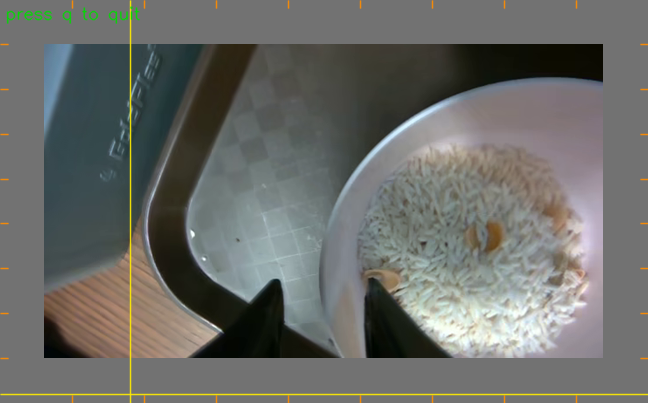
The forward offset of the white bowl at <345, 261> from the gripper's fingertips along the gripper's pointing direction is 2.2 centimeters.
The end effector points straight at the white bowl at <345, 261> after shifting 1.0 centimeters right and 0.1 centimeters up.
